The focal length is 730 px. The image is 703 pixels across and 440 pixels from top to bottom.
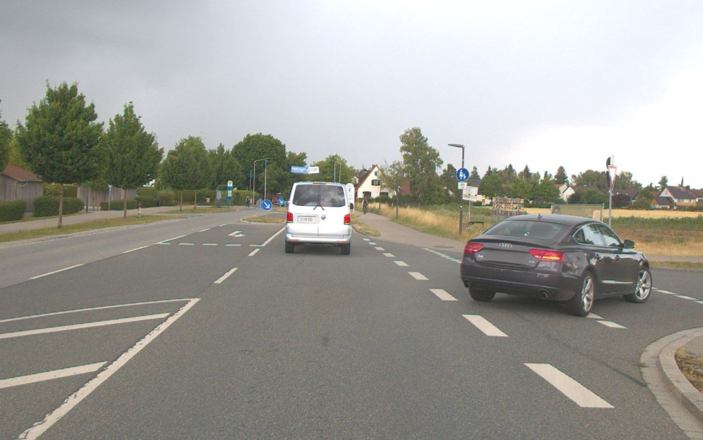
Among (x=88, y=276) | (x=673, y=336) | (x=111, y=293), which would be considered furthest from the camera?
(x=88, y=276)

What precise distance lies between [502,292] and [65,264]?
1008 cm

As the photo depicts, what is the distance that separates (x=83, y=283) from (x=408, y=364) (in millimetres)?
7585

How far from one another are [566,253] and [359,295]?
3.24m

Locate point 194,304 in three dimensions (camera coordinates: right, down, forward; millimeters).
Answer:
(-2225, 1136, 10369)

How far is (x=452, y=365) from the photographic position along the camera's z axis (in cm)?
691

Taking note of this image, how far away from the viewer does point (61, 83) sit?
3701 centimetres

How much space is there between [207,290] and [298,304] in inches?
80.3

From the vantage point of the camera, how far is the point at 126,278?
13.5 metres

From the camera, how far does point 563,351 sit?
781cm

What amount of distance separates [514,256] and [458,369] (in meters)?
3.85

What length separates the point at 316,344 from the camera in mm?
7633

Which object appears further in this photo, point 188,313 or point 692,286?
point 692,286

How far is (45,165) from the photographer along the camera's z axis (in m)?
35.8

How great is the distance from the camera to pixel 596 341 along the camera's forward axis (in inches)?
337

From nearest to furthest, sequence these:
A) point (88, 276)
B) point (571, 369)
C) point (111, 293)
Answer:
point (571, 369) < point (111, 293) < point (88, 276)

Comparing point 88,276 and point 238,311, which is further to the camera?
point 88,276

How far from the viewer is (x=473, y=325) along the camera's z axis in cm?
919

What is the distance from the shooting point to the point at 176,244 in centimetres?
2272

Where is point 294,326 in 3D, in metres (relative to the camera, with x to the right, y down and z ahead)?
(-0.67, 1.21, 8.75)

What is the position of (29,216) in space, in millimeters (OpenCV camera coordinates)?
(-22099, -199, 49562)

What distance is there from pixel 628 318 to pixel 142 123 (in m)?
43.5

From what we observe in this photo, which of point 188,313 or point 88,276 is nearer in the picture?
point 188,313
